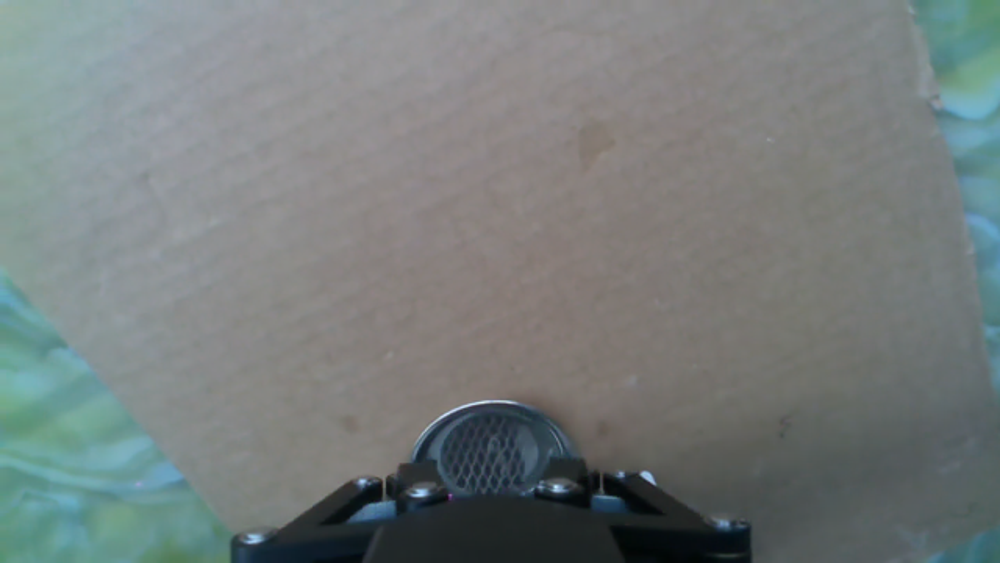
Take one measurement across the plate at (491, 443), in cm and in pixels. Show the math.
Actual size ≈ 5.7 cm
Edge pixels: (414, 449), (570, 444)
Size in pixels = sqrt((570 - 414)^2 + (449 - 444)^2) = 156 px
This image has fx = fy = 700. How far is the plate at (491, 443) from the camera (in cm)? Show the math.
Distance from the camera = focal length * actual size / size in pixels = 700 * 5.7 / 156 = 25.6 cm
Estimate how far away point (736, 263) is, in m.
0.24
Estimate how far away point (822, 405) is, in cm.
27.1
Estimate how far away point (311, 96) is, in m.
0.21
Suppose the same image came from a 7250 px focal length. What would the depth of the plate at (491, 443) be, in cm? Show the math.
Distance from the camera = focal length * actual size / size in pixels = 7250 * 5.7 / 156 = 264.9 cm
